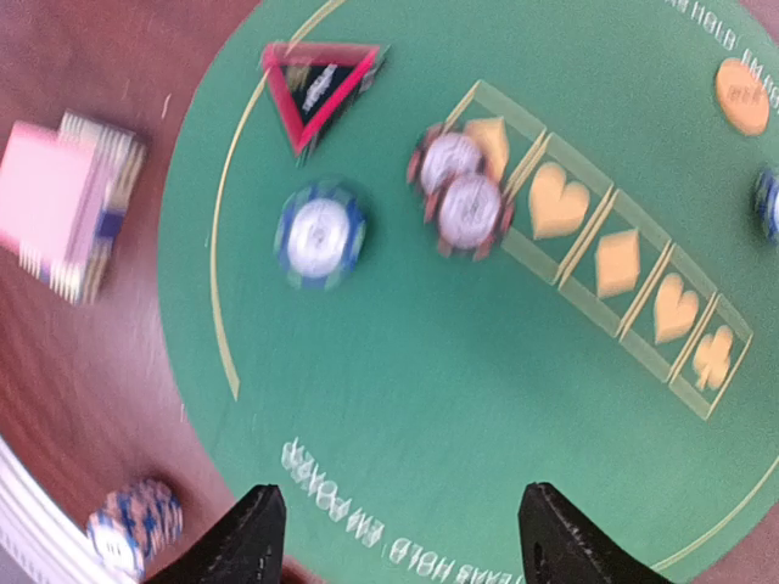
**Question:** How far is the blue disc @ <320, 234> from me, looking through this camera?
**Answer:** 7.0 inches.

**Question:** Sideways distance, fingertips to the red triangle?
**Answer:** 1.4 inches left.

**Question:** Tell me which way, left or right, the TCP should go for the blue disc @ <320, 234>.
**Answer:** Left.

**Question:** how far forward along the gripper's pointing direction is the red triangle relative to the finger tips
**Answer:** 5.7 inches.

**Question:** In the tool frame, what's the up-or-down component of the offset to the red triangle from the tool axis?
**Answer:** 4.4 inches up.

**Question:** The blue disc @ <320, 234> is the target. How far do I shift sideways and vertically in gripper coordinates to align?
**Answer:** 1.4 inches left, then 1.5 inches up.

